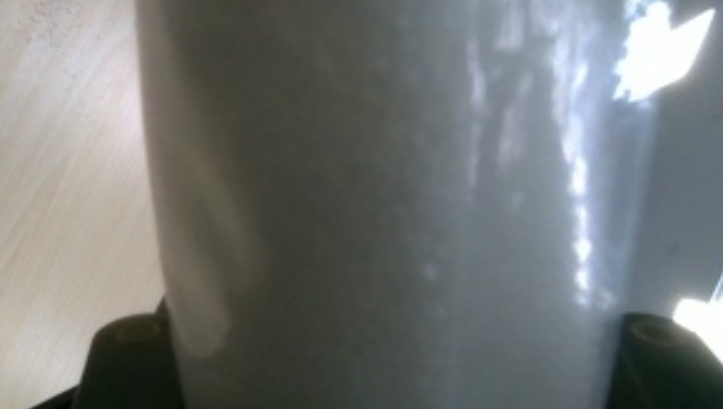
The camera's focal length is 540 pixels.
Looking through the camera, the surface at (115, 71) is about 11 inches away.
Judging by eye, the surface at (93, 185) is 11 inches from the camera.
The distance from the camera to the surface at (113, 185) is 12 inches.
The distance between the lens and the surface at (41, 193) is 10 inches.
The estimated depth of the surface at (41, 375) from the camera is 11 inches.
The surface at (113, 185) and the surface at (41, 193) sit about 2 inches from each other.
